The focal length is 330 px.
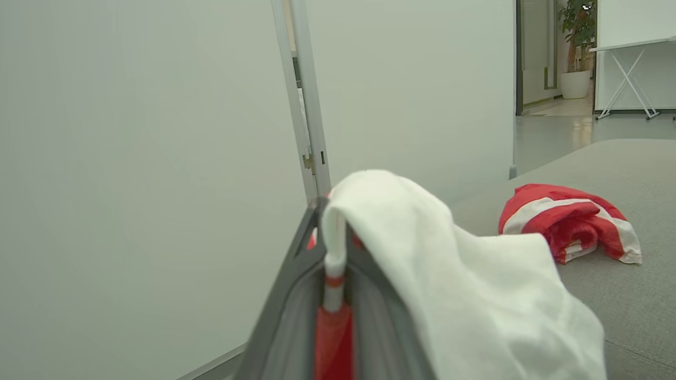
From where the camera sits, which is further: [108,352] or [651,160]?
[651,160]

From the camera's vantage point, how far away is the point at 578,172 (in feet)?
2.698

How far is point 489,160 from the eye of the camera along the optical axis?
1.296 m

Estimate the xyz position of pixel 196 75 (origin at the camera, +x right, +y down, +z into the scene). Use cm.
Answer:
(-28.6, -23.3, 65.1)

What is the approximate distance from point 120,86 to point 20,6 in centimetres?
18.0

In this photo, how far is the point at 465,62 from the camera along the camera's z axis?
1.130m

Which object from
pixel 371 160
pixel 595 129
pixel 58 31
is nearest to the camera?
pixel 58 31

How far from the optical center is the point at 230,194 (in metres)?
0.730

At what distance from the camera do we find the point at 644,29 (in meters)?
2.801

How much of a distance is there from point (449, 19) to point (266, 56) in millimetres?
654

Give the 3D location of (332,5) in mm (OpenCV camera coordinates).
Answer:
(-13, -456, 806)

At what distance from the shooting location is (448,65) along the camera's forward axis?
3.544 ft

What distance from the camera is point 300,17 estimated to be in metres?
0.764

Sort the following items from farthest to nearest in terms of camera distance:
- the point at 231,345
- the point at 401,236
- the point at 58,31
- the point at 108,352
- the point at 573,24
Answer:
the point at 573,24, the point at 231,345, the point at 108,352, the point at 58,31, the point at 401,236

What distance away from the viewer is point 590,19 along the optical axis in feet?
13.619

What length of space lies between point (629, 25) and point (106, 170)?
4036 millimetres

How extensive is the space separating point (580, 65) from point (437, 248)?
5676 millimetres

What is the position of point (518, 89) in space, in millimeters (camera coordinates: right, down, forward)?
(2219, -1228, 4086)

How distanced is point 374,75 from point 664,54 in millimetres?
3383

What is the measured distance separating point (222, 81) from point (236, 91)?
0.037 m

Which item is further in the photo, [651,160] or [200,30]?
[651,160]

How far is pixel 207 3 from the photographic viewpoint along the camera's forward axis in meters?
0.643
